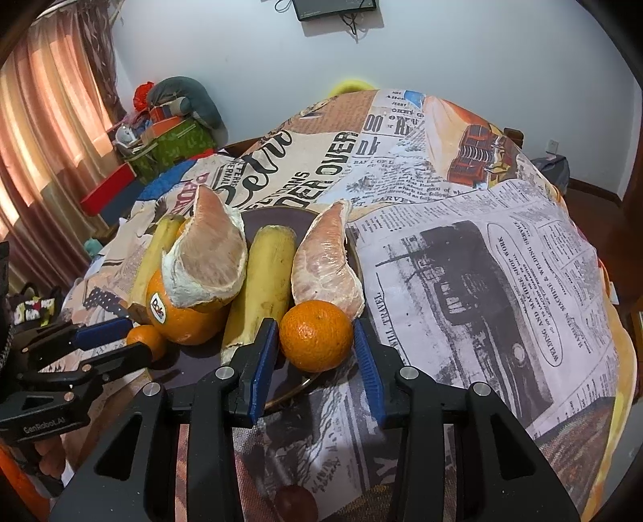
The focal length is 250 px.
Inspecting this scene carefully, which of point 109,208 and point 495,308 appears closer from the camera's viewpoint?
point 495,308

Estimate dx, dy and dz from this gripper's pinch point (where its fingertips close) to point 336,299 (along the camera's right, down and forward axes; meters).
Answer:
(0.012, -0.017, 0.013)

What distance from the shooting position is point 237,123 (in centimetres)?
140.1

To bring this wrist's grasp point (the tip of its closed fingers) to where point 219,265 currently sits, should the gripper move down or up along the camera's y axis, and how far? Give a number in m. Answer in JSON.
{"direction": "up", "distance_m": 0.037}

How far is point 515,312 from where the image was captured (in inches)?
5.20

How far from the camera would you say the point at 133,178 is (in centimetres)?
85.4

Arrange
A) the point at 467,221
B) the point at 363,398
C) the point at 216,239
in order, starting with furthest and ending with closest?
the point at 467,221 > the point at 216,239 > the point at 363,398

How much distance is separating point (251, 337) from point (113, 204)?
110.3 cm

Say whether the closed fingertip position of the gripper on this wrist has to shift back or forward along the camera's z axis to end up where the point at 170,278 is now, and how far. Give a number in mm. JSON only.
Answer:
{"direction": "back", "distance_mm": 28}

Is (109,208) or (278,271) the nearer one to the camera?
(278,271)

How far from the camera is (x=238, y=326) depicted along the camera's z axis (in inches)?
5.39

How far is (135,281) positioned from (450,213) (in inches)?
11.45

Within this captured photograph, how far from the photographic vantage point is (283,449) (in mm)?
109

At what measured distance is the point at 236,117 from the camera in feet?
4.48

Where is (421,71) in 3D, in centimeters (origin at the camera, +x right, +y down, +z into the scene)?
(54.5, -99.6, 88.8)

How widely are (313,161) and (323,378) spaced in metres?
0.35

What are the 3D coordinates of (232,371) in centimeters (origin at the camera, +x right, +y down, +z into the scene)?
(-2.8, 3.6, 7.7)

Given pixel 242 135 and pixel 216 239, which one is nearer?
pixel 216 239

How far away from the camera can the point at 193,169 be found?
2.891 ft

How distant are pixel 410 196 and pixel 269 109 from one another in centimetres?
142.6

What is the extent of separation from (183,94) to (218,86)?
0.23m

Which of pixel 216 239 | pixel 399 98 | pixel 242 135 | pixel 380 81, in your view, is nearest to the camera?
pixel 216 239

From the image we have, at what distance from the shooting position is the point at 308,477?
96mm

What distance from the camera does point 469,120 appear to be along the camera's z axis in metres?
0.36

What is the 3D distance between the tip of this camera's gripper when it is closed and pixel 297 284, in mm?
41

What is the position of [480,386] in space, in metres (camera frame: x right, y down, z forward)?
(0.057, 0.041, 0.064)

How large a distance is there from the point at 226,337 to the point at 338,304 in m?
0.07
